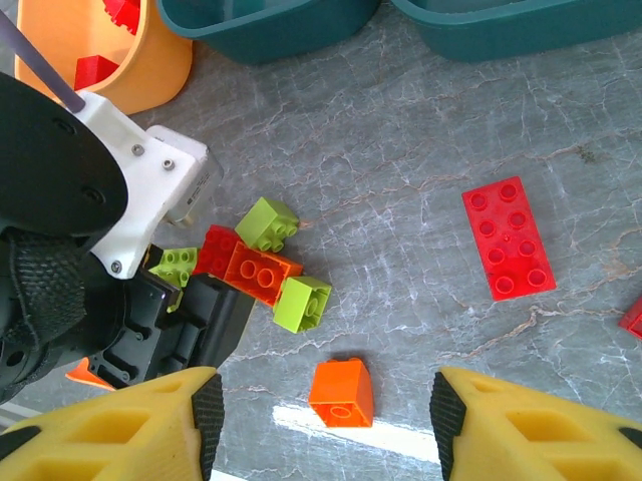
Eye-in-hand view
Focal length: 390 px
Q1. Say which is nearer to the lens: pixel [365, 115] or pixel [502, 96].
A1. pixel [502, 96]

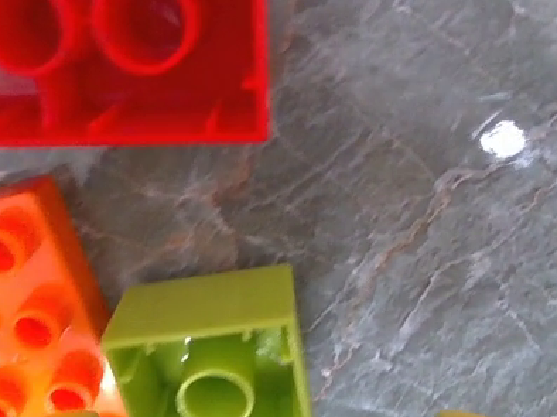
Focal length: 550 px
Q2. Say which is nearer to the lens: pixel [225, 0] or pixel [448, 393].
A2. pixel [225, 0]

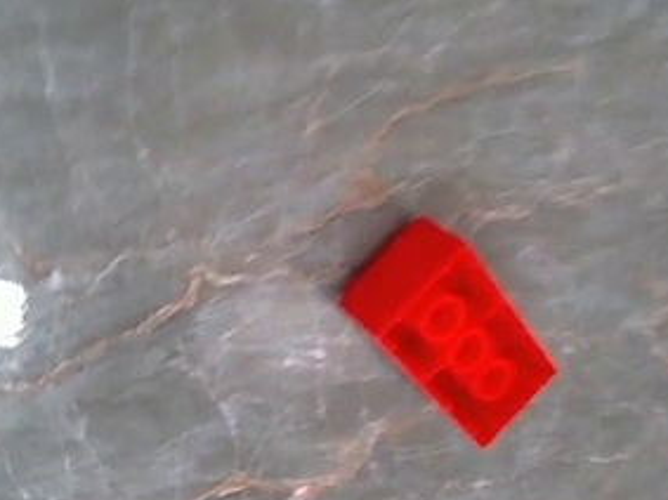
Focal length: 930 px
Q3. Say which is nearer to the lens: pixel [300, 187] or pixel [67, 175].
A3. pixel [67, 175]

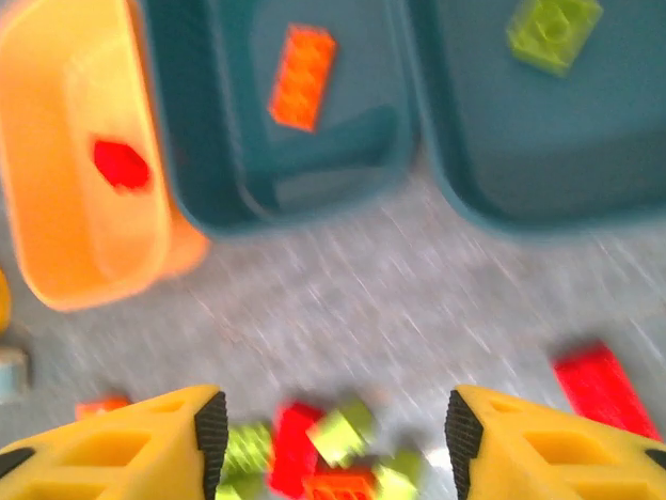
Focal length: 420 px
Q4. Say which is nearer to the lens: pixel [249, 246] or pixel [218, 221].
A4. pixel [218, 221]

